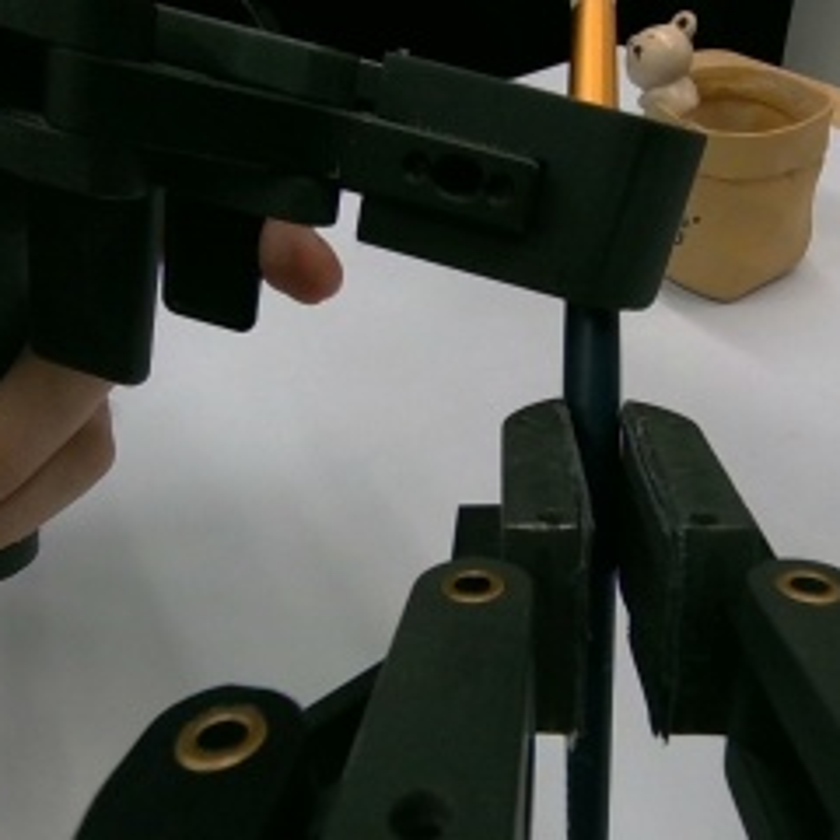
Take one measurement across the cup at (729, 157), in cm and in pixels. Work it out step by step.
Actual span: about 10.5 cm
Edges: (703, 291), (750, 58)
Span in pixels = sqrt((750 - 703)^2 + (291 - 58)^2) = 238 px
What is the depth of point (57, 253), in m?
0.11
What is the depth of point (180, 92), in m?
0.09
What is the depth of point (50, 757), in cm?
20.4
